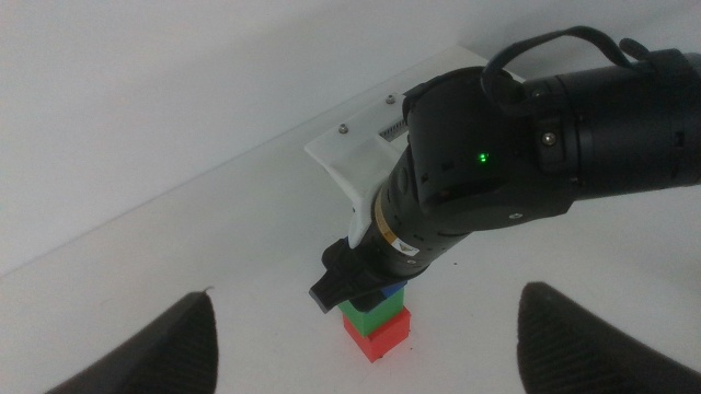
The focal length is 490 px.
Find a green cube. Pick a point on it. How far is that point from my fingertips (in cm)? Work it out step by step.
Where the fingertips would meet: at (371, 318), depth ~ 11.9 cm
Green cube: at (366, 322), depth ~ 45.8 cm
Forward = object depth - fingertip depth = 45.8 - 11.9 = 33.9 cm
Right of the fingertips ~ 0.6 cm
Down from the fingertips ~ 8.5 cm
Straight-line distance = sqrt(forward**2 + right**2 + down**2) = sqrt(33.9**2 + 0.6**2 + 8.5**2) = 35.0 cm
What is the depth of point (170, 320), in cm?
10.0
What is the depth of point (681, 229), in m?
0.598
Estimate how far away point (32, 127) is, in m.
0.532
